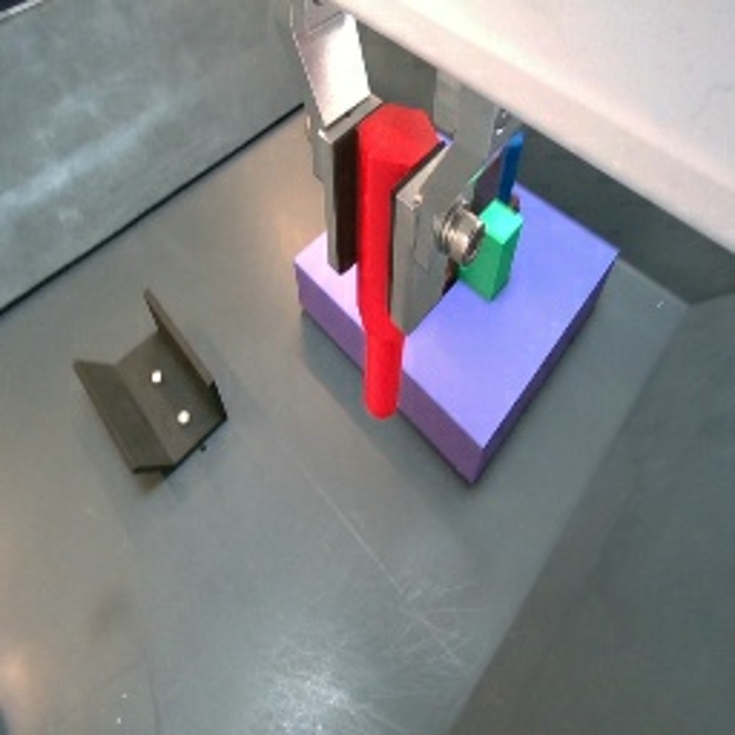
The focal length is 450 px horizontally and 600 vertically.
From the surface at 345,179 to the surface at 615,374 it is 0.41m.
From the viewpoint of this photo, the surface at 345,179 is 0.13m away.
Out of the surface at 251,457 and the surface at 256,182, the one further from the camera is the surface at 256,182.
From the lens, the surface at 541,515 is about 0.38m away.
